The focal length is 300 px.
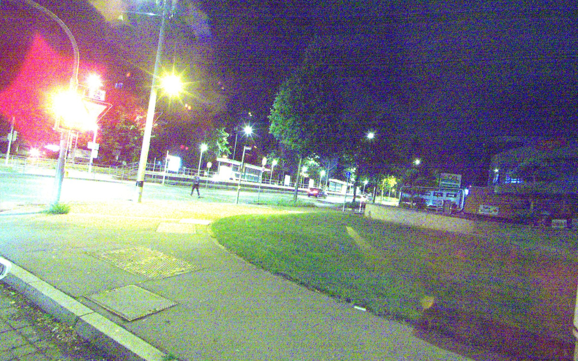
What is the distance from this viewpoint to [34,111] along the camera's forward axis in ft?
135

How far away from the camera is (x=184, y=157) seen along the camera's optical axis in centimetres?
6526

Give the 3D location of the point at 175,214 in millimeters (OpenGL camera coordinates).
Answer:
(-4083, -874, -10509)

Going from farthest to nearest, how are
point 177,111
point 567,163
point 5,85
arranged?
point 177,111, point 567,163, point 5,85

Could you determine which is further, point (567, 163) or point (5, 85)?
point (567, 163)

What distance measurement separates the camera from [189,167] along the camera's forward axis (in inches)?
2618

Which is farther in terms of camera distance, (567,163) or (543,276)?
(567,163)

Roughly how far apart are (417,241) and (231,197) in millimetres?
21588

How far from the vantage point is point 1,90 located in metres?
39.3

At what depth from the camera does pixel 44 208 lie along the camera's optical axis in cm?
923

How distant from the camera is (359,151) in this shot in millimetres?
34455

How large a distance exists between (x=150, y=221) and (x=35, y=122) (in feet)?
157

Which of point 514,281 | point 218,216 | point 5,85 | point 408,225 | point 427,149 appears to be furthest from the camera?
point 427,149

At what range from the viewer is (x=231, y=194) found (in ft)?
96.1

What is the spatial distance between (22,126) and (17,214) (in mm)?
52076

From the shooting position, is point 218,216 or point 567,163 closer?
point 218,216

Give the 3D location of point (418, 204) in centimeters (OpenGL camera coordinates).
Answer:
(607, -72, -1405)

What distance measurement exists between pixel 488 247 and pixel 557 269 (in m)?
1.08

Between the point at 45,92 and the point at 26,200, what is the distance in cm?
4387

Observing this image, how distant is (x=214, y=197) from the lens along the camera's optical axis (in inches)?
949

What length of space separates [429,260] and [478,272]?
0.76 metres

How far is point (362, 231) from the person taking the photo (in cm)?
682

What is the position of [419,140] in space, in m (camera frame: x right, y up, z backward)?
(26.54, 9.45, -60.98)
